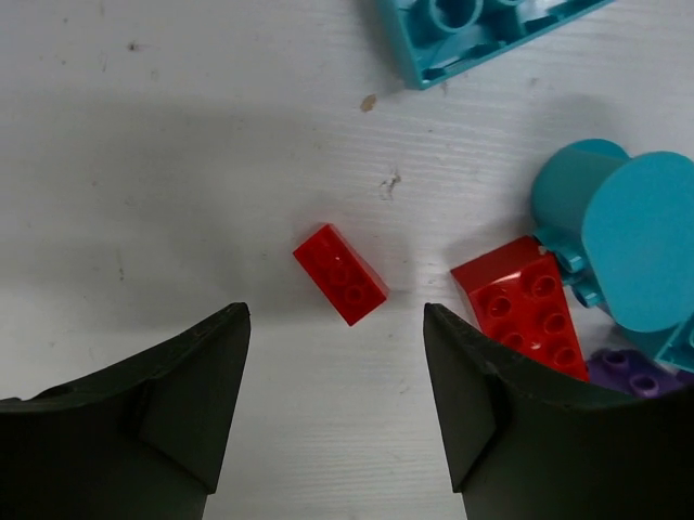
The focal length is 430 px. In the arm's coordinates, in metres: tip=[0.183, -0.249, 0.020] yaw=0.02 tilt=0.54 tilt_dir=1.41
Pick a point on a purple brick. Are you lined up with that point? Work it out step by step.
Purple brick: at (622, 371)
Going straight down, the gripper lands at: (333, 312)
Error right in the image ≈ 0.117 m
Error up in the image ≈ -0.034 m
Image right, in the arm's axes = (cos(yaw), sin(yaw)) = (cos(0.02), sin(0.02)) = (1.000, 0.020)
Image up, in the arm's axes = (-sin(yaw), cos(yaw)) = (-0.020, 1.000)
Move = error right · image right + error up · image up = 0.117 · (1.000, 0.020) + (-0.034) · (-0.020, 1.000) = (0.118, -0.032) m
Target = tip + move = (0.183, -0.249) + (0.118, -0.032) = (0.301, -0.281) m
Length of the move = √(0.118² + (-0.032)²) = 0.122 m
Lined up (within 0.02 m)? 0.122 ≥ 0.02, so no
